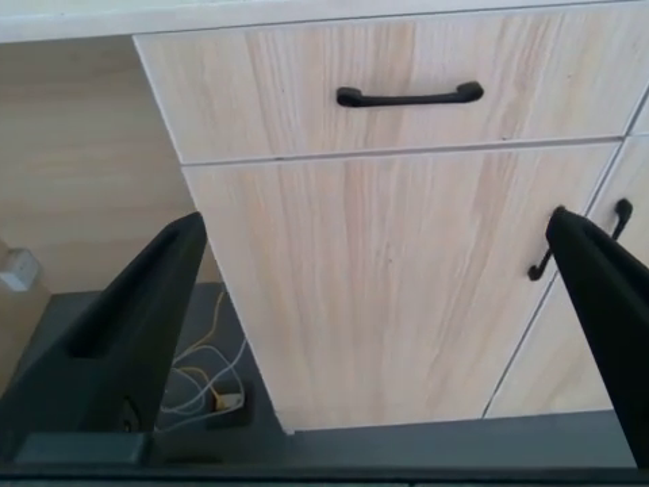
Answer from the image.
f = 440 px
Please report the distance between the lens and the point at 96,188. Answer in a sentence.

It's about 114.7 cm away.

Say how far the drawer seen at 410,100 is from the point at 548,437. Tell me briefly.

Estimated: 102.8 cm.

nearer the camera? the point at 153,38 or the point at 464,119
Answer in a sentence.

The point at 153,38 is nearer.

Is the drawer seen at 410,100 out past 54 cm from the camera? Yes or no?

No

